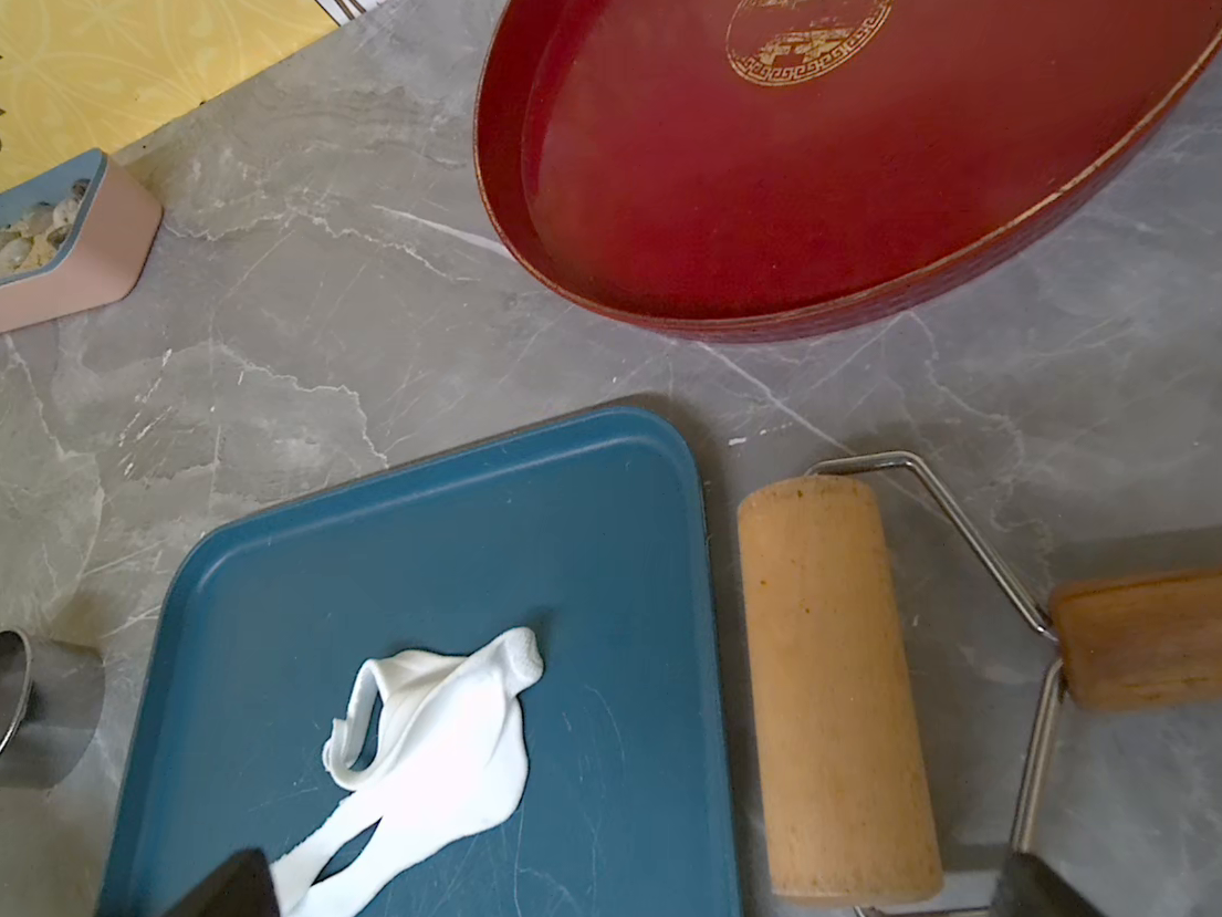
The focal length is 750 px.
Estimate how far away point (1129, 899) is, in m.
0.17
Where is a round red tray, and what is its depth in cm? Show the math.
Pixel: (858, 22)
Edges: (486, 69), (1201, 69)
Size in pixels = 1201 − 486 = 715 px
Physical size ≈ 28.3 cm
Distance from the camera = focal length × physical size ÷ size in pixels = 750 × 28.3 ÷ 715 = 29.7 cm
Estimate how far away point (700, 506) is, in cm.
24.6
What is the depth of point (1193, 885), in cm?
16.6
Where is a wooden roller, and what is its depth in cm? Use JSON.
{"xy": [829, 708], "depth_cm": 17.8}
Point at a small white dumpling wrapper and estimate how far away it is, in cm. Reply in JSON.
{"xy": [438, 787], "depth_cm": 25.0}
